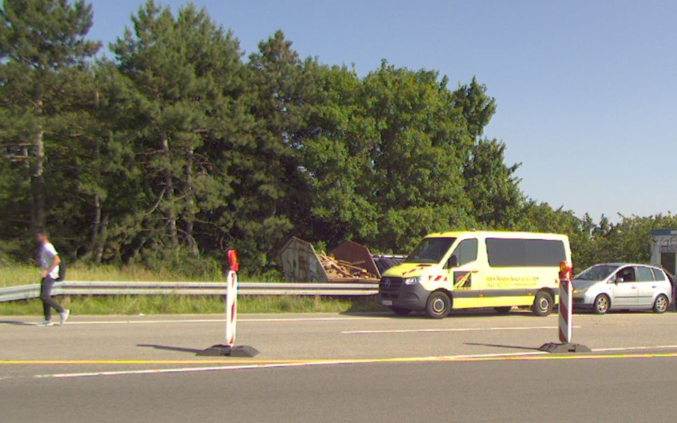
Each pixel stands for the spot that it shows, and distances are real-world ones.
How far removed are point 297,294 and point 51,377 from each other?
12.6 meters

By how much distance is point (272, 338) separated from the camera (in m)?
12.5

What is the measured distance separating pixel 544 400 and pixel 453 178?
971 inches

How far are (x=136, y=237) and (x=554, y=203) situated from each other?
4491 centimetres

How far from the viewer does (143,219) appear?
3321 centimetres

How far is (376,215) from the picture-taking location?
30847 millimetres

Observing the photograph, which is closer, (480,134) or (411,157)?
(411,157)

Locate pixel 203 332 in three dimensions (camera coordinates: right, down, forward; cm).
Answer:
(-228, 201, 1295)

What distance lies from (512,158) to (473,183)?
8.25 ft

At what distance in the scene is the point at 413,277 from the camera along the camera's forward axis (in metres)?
18.7

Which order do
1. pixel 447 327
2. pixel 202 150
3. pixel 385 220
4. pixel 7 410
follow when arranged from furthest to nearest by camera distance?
pixel 202 150 > pixel 385 220 > pixel 447 327 > pixel 7 410

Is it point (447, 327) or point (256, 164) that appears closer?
point (447, 327)

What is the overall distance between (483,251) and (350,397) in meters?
12.3

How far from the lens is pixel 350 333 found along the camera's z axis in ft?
43.2

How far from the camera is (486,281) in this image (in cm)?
1949

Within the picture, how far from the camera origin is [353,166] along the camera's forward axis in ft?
96.9

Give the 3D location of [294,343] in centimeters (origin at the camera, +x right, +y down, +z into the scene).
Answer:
(-68, 200, 1172)

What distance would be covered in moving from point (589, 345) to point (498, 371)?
3.25m

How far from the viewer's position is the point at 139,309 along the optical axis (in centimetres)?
1854

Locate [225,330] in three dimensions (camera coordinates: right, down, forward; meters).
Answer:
(-1.96, 2.04, 13.29)

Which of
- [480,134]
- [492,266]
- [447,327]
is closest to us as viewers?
[447,327]

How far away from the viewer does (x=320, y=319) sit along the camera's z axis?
15953 mm
